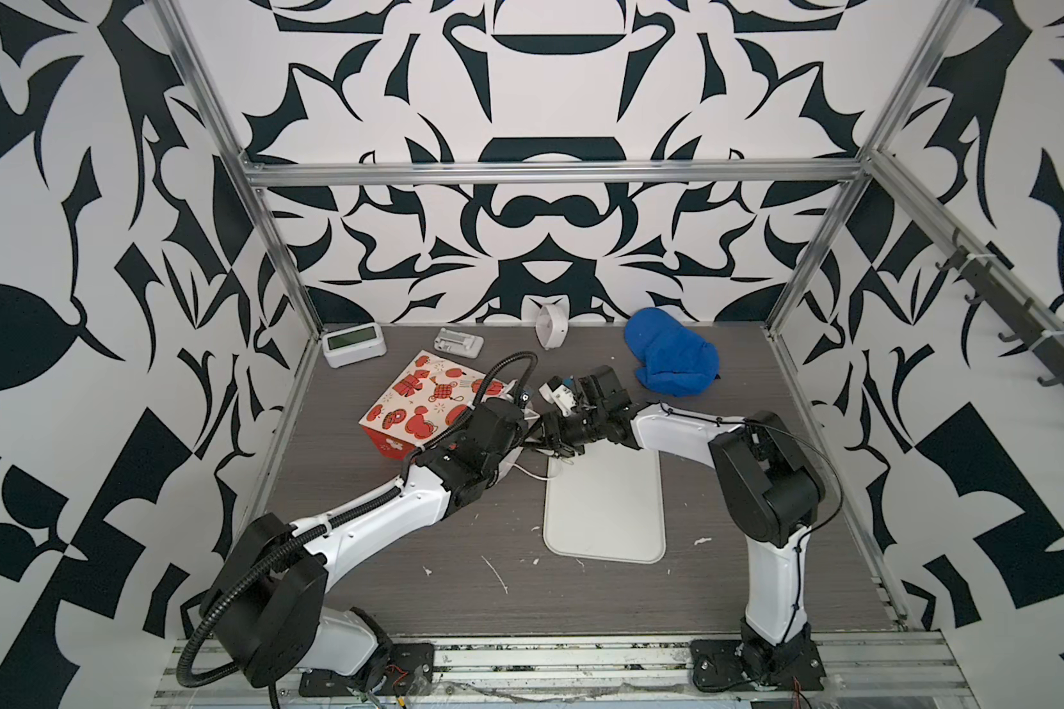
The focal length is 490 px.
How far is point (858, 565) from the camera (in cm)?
87.5
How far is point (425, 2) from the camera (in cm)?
75.3
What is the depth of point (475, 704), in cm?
72.1
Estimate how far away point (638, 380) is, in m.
1.115
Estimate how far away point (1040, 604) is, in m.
0.628
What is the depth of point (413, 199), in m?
1.020
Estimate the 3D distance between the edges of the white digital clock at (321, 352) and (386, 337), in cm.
14.9
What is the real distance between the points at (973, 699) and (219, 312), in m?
1.381
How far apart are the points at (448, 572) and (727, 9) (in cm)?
103.1
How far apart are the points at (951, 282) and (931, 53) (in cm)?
37.3
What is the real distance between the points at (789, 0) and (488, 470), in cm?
86.0
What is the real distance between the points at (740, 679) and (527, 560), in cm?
37.1
